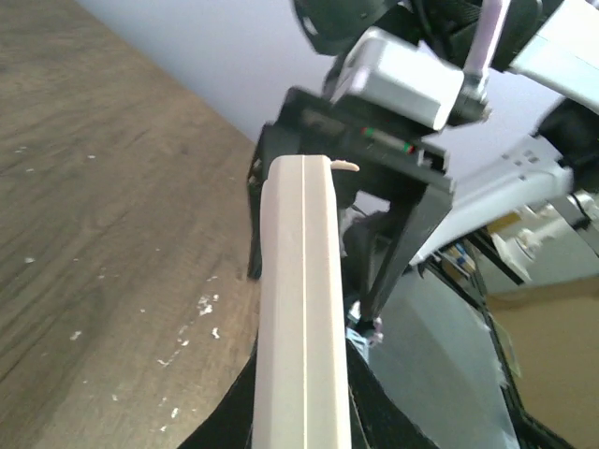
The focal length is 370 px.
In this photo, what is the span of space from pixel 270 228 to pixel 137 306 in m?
0.33

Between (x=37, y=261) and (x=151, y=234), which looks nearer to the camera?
(x=37, y=261)

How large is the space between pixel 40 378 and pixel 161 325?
4.10 inches

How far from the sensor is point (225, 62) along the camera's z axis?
0.67 metres

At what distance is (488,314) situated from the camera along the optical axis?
0.95 meters

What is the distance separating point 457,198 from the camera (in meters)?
0.41

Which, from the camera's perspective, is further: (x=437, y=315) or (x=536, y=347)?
(x=536, y=347)

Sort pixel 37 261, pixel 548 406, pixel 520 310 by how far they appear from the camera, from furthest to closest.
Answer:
1. pixel 520 310
2. pixel 548 406
3. pixel 37 261

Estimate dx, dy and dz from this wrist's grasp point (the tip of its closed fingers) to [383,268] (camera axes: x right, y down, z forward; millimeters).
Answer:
(43, -12, 106)

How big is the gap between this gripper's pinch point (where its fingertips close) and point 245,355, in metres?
0.33

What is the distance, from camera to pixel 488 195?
0.40 meters

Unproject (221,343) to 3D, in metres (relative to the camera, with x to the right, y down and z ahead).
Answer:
(-0.086, 0.122, 0.385)

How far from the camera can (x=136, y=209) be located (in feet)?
1.38

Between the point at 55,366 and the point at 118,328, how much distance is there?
0.182 feet

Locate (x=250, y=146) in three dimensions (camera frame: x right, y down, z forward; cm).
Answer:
(-9.8, -15.0, 67.8)

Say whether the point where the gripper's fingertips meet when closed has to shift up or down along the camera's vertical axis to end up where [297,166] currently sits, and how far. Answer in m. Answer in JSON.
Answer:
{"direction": "up", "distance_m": 0.048}

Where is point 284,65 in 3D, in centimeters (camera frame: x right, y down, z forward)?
(-3.5, -29.4, 66.4)

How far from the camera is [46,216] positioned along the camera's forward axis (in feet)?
1.13

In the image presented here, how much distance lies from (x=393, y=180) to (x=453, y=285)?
78.8 centimetres

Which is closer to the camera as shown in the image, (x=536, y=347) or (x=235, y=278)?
(x=235, y=278)

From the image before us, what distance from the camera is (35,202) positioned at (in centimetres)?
34.6

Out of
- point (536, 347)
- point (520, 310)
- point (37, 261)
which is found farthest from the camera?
point (520, 310)

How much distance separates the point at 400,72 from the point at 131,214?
360 mm

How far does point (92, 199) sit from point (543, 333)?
144.50 inches

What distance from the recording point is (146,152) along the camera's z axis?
0.49 m

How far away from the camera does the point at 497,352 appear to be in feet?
2.76

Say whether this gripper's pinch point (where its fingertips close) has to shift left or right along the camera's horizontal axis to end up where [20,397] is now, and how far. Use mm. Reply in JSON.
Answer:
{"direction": "left", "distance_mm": 199}
